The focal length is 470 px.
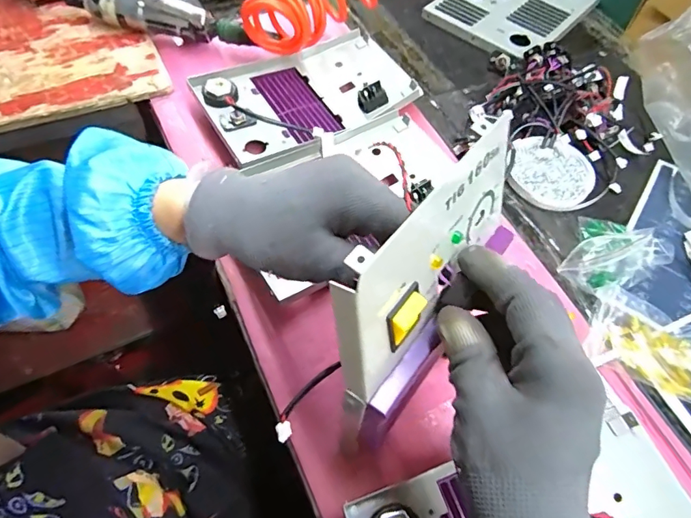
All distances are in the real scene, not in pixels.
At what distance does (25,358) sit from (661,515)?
1.012 m

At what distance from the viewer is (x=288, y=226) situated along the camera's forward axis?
0.836ft

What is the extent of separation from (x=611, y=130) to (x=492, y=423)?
1.652 ft

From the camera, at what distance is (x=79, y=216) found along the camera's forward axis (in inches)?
10.93

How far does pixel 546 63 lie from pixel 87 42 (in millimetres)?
591

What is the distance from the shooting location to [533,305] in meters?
0.213

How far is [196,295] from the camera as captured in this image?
108.2 centimetres

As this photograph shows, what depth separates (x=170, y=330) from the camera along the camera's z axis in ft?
3.515

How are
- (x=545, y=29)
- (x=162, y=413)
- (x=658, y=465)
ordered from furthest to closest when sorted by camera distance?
(x=545, y=29) > (x=162, y=413) > (x=658, y=465)

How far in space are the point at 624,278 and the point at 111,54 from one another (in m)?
0.641

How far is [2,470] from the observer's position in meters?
0.286

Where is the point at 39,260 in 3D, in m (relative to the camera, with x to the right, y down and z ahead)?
(-0.198, 0.001, 0.324)

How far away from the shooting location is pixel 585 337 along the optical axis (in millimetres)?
411

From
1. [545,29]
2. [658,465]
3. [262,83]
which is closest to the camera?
[658,465]

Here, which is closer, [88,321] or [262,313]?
[262,313]

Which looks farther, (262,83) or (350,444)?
(262,83)

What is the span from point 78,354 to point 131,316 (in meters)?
0.112

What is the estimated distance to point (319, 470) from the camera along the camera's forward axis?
14.52 inches

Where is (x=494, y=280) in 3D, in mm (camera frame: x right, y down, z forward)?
(74, 11, 230)

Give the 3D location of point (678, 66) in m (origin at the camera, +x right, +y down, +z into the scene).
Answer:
(0.472, -0.274, 0.639)

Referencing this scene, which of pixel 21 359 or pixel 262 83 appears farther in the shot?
pixel 21 359

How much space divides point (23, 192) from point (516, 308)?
1.006 ft

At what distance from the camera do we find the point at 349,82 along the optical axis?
58.3 cm
